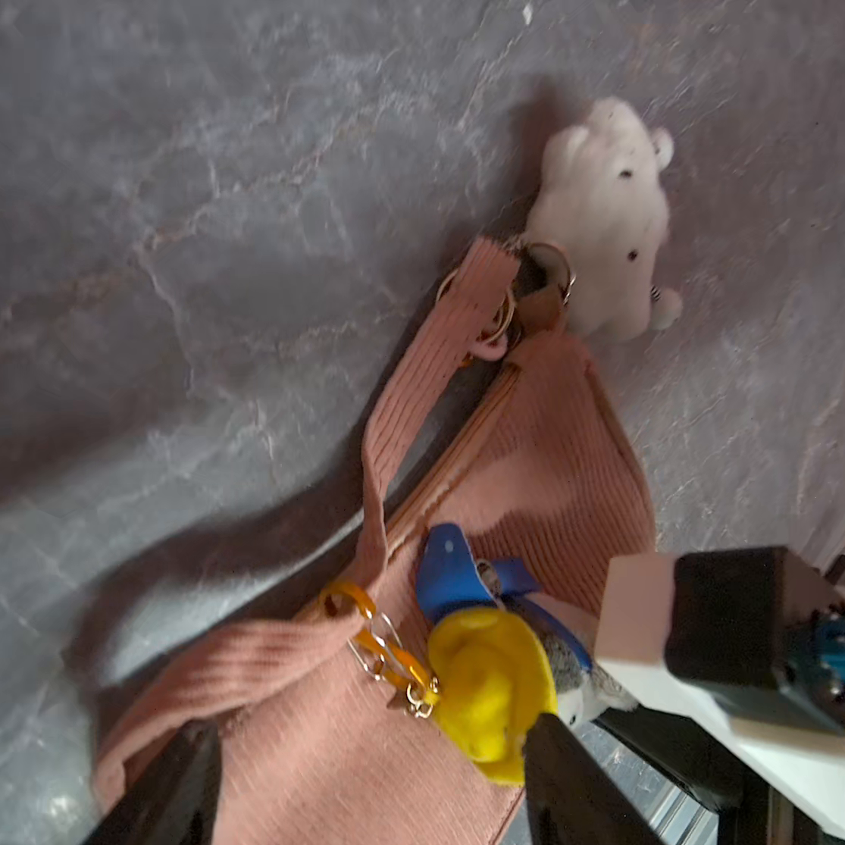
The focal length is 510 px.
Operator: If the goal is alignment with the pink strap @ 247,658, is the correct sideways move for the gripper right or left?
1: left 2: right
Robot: 1
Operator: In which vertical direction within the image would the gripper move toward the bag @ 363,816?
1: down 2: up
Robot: 1
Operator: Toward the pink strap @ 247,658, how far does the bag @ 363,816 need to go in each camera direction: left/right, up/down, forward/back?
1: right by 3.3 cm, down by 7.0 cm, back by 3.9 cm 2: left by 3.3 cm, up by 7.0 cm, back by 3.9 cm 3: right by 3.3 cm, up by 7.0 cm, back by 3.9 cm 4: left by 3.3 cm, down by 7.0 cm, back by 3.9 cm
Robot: 2
